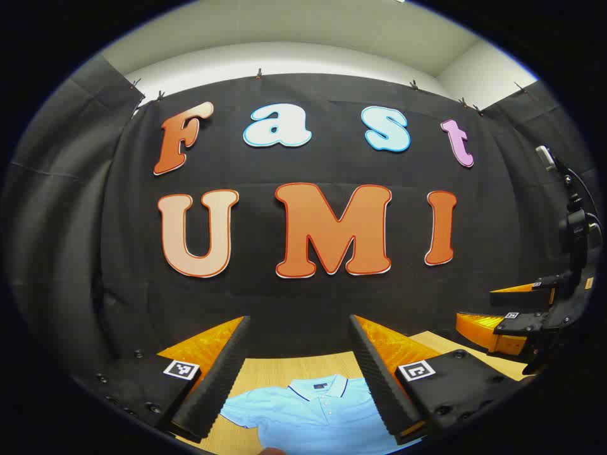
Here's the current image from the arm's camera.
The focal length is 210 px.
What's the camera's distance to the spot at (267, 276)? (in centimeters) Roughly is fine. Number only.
59
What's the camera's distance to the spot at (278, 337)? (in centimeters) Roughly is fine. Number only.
60
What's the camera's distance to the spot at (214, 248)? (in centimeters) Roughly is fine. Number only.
59
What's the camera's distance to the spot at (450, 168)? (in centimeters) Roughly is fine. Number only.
66
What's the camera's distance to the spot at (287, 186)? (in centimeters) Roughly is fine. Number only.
61
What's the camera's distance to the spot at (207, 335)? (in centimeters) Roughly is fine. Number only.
11
